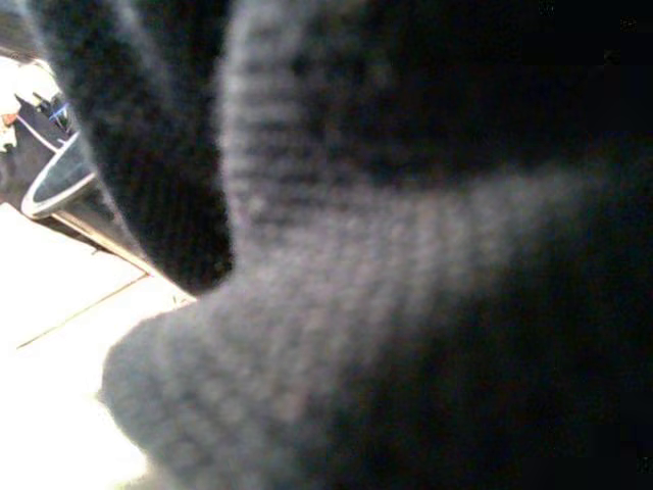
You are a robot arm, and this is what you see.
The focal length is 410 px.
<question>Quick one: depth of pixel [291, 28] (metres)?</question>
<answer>0.072 m</answer>
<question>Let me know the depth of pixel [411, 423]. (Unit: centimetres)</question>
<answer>7.0 cm</answer>
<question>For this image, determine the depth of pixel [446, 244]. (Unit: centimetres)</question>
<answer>8.0 cm</answer>
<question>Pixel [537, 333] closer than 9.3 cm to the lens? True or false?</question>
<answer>True</answer>
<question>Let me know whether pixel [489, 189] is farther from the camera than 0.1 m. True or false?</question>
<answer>False</answer>
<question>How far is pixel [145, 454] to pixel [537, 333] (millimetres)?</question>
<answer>68 mm</answer>
